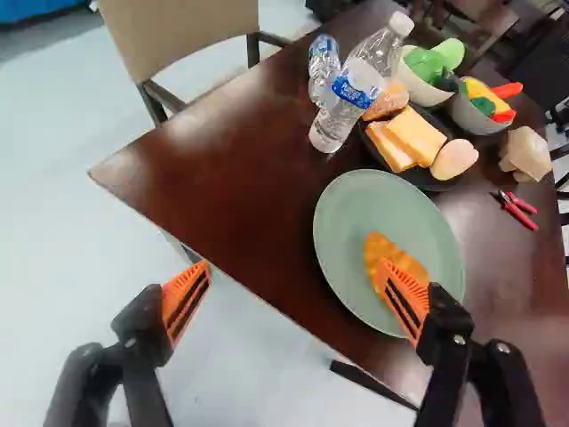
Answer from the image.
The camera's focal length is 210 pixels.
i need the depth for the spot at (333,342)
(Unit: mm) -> 258 mm
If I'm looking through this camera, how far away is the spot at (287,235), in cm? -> 29.9 cm
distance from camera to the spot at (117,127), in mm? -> 1094 mm
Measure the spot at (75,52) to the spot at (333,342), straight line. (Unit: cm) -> 198.7 cm
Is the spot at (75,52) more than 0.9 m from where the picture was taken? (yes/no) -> Yes
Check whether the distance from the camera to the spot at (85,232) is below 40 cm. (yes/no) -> No
